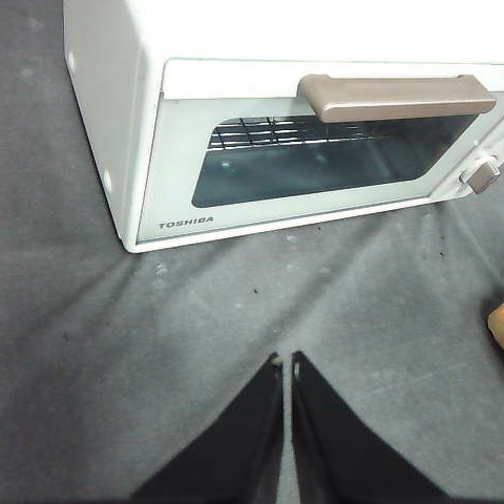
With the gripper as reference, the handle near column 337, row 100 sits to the right.
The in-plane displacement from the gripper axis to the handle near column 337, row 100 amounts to 26 mm to the right and 59 mm up.
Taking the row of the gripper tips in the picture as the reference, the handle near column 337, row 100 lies above it.
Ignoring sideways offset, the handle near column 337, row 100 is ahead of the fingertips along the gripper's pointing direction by 147 mm.
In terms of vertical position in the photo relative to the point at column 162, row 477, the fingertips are further up.
